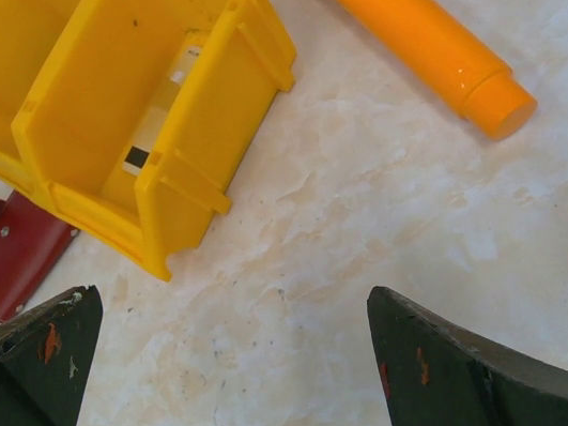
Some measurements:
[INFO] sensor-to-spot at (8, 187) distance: 38.8 centimetres
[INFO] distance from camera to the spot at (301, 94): 30.0 centimetres
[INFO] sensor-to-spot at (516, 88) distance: 22.4 centimetres
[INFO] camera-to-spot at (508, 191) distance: 23.5 centimetres
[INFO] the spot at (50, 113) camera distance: 28.1 centimetres
